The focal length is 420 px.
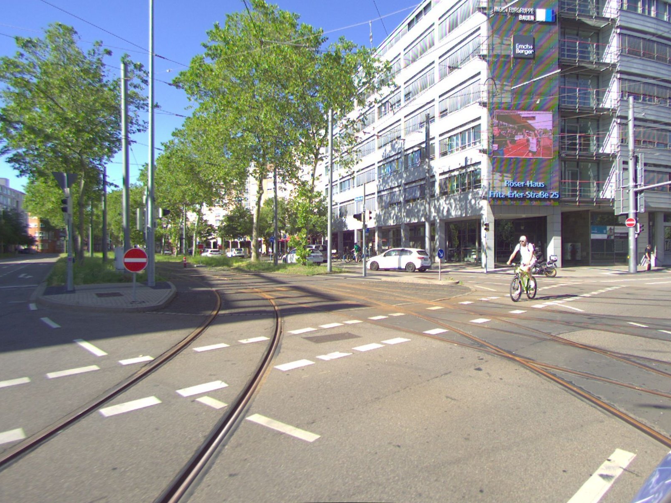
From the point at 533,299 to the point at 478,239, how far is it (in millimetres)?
24095

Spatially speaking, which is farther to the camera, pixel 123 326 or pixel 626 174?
pixel 626 174

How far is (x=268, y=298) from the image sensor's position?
40.9 ft

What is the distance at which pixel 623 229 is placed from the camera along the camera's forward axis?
32962mm

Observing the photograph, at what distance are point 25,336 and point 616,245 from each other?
124 ft

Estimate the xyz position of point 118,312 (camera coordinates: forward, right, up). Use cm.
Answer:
(981, -502, -136)

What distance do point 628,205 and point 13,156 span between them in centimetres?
4339

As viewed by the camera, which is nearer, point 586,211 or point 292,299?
point 292,299

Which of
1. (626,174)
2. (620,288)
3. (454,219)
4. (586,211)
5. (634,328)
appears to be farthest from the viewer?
(454,219)

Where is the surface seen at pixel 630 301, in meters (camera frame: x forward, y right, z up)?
(11.33, 8.20, -1.34)

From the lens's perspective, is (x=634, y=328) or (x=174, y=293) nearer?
(x=634, y=328)

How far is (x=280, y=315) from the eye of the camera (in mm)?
9421

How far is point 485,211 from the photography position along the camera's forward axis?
1186 inches

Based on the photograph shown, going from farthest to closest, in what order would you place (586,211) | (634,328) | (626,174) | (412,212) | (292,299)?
(412,212)
(586,211)
(626,174)
(292,299)
(634,328)

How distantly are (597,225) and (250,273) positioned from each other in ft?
88.7

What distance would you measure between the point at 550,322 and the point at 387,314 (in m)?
3.33

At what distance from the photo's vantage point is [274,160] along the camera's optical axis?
36.8m

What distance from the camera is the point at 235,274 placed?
23.3m

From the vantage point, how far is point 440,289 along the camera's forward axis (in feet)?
47.7

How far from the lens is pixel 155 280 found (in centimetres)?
1881

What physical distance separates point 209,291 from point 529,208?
80.9ft

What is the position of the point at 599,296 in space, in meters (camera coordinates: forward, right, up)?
(12.57, 8.12, -1.33)

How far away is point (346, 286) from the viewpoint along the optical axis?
15.7m
